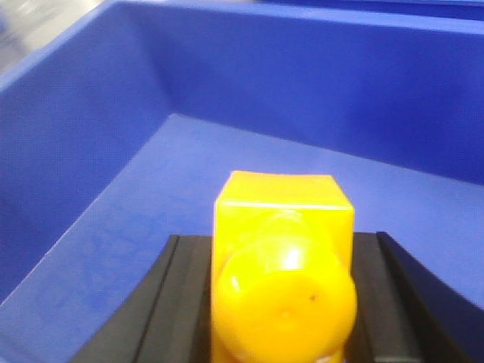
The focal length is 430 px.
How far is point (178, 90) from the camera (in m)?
0.555
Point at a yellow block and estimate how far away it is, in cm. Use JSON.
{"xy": [284, 295], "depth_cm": 7.9}
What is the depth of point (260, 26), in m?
0.428
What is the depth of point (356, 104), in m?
0.440
